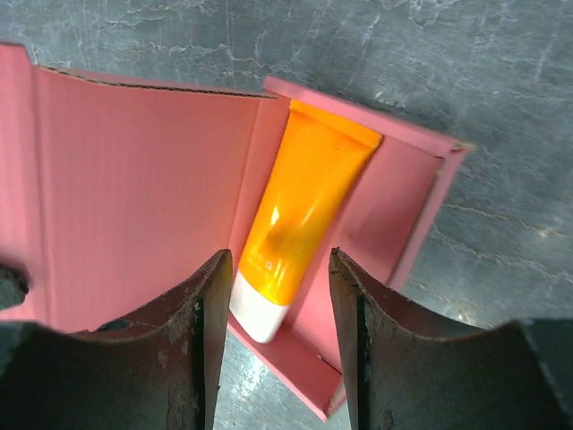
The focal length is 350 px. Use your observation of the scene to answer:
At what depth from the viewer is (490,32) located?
0.122m

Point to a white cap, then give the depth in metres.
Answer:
(259, 310), 0.176 metres

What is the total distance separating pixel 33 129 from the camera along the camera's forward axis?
95 mm

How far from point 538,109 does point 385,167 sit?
0.055 metres

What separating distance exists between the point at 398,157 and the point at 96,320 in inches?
5.36

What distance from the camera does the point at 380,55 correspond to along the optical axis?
14.2 cm

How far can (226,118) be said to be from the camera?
0.426 ft

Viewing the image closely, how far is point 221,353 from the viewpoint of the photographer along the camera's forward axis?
0.394ft

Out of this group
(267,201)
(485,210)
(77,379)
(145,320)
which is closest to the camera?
(77,379)

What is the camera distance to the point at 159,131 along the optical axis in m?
0.116

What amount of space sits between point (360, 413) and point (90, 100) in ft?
0.369

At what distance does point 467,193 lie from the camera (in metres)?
0.138

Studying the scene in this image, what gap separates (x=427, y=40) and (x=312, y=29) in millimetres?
50

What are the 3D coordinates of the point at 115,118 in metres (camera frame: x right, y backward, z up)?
(-0.051, -0.105, 0.029)

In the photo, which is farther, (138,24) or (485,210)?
(138,24)

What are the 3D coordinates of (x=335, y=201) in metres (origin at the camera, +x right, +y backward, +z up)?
(0.021, -0.148, 0.006)

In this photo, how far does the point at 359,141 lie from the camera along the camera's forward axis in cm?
13.5

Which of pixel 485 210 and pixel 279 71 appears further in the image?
pixel 279 71

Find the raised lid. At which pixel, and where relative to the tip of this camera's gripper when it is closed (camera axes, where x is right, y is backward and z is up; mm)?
[143,188], offset (-48, 26, 28)
